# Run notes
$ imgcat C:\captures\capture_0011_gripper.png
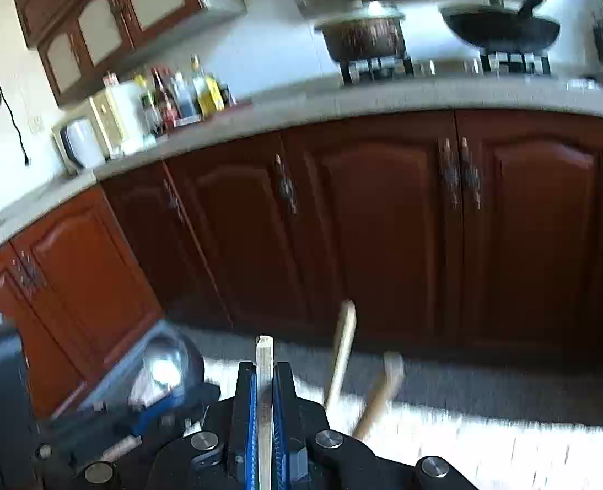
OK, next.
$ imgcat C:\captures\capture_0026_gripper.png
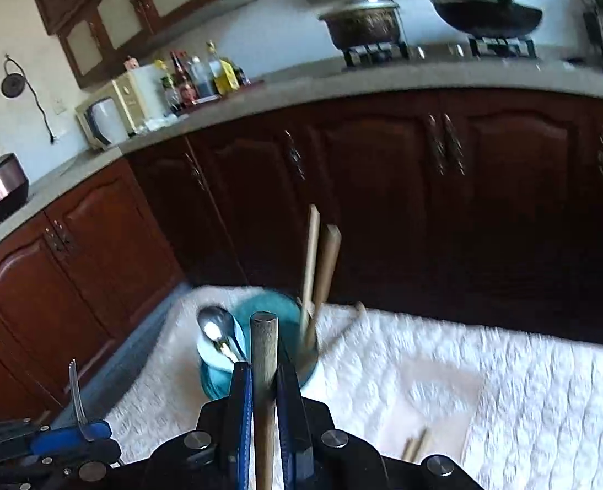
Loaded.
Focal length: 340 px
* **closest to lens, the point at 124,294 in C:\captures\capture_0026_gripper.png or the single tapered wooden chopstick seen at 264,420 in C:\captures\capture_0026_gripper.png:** single tapered wooden chopstick seen at 264,420 in C:\captures\capture_0026_gripper.png
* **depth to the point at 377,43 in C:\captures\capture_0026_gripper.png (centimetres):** 85.7
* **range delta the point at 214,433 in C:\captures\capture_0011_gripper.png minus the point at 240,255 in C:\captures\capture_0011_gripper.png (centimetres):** -96.0
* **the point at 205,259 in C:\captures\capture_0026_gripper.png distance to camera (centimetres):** 142.2
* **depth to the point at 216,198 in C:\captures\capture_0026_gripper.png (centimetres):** 117.9
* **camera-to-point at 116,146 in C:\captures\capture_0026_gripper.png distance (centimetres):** 122.0
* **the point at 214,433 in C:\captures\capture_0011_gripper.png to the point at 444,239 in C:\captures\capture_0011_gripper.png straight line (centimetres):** 76.5
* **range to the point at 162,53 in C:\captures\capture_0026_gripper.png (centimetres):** 150.1
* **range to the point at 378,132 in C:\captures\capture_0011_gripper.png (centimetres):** 69.0
